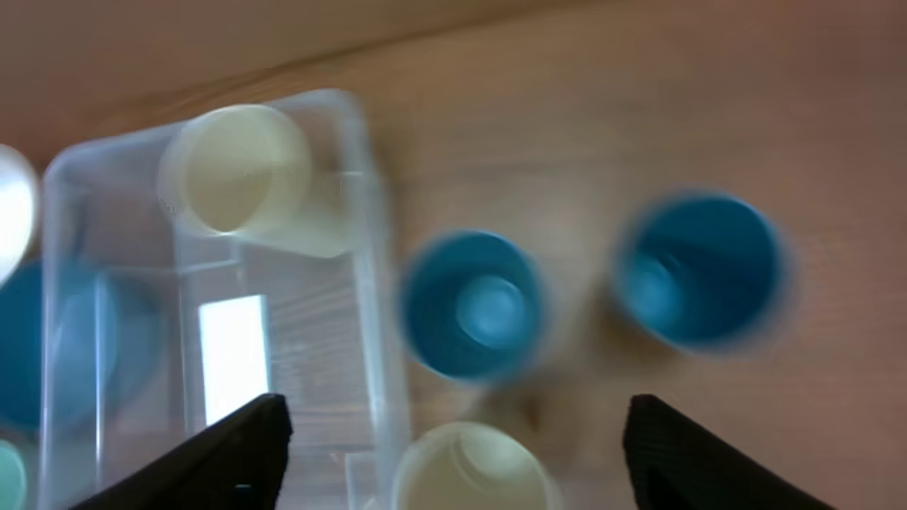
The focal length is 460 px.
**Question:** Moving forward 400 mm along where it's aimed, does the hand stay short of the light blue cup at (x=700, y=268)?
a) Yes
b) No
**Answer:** b)

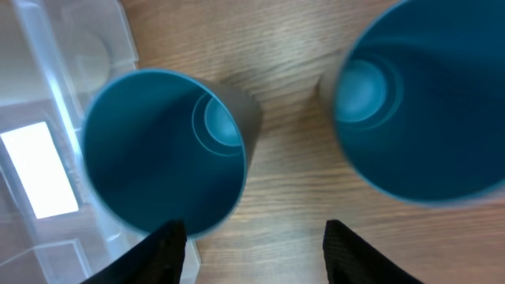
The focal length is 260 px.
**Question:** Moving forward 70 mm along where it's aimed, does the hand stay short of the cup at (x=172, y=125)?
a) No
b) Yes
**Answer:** b)

